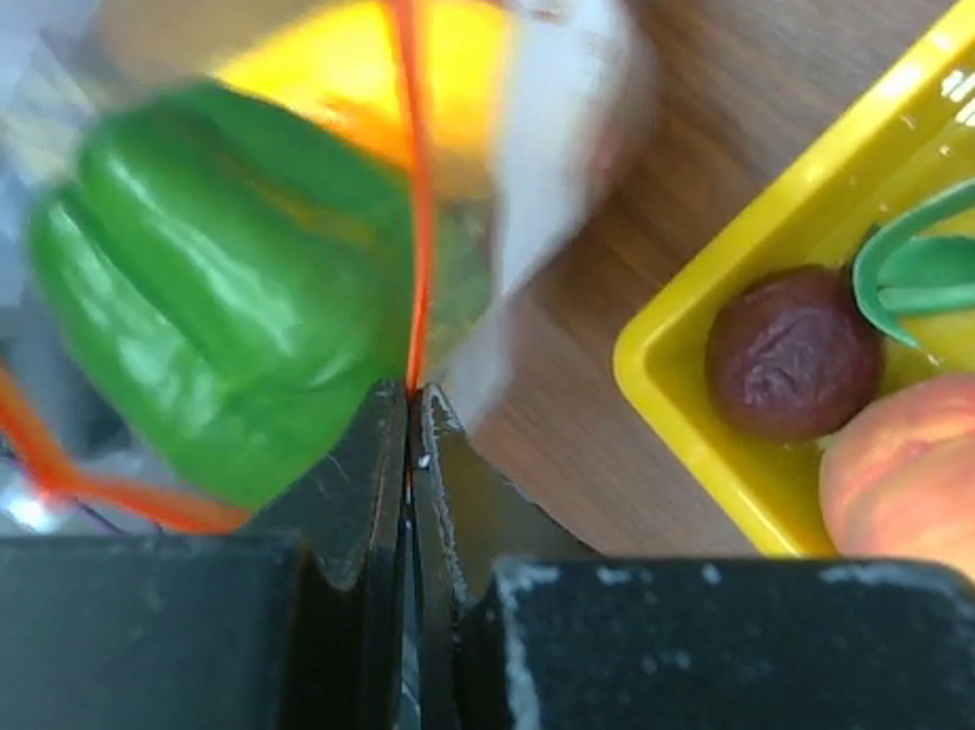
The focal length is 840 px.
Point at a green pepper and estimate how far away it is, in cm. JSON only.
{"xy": [223, 250], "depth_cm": 15.7}
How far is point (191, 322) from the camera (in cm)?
16.2
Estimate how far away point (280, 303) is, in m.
0.153
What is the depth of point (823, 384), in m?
0.266
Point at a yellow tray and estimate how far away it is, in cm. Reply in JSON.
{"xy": [946, 117], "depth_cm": 28.0}
